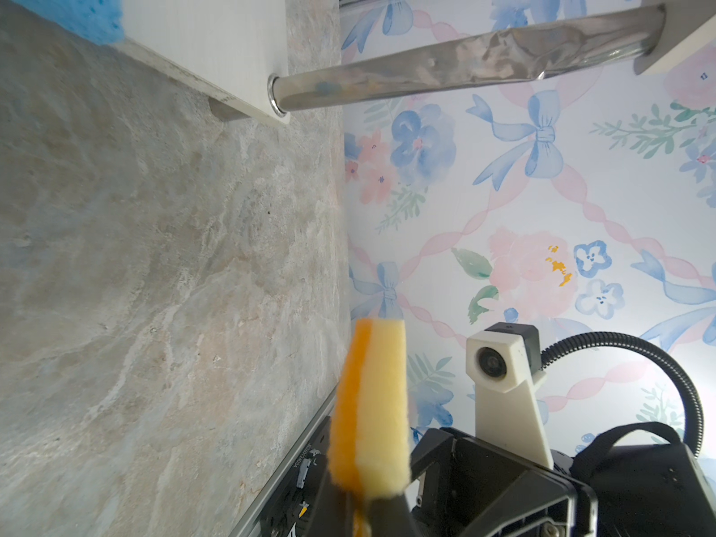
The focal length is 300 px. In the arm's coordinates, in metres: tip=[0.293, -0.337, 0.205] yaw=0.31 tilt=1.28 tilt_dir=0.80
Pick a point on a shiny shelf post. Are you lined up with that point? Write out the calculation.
Shiny shelf post: at (448, 65)
Where the gripper would land if it went straight down: (1, 383)
Error right in the picture: about 0.142 m
Error up in the picture: about 0.196 m
Picture right, in the arm's axes = (cos(yaw), sin(yaw)) = (cos(0.31), sin(0.31)) = (0.952, 0.305)
Picture up, in the arm's axes = (-sin(yaw), cos(yaw)) = (-0.305, 0.952)
Move = error right * picture right + error up * picture up = 0.142 * (0.952, 0.305) + 0.196 * (-0.305, 0.952) = (0.075, 0.230) m
Target = tip + move = (0.293, -0.337) + (0.075, 0.230) = (0.368, -0.107) m
Length of the move = sqrt(0.075^2 + 0.230^2) = 0.242 m
Lined up (within 0.02 m)? 0.242 >= 0.02, so no
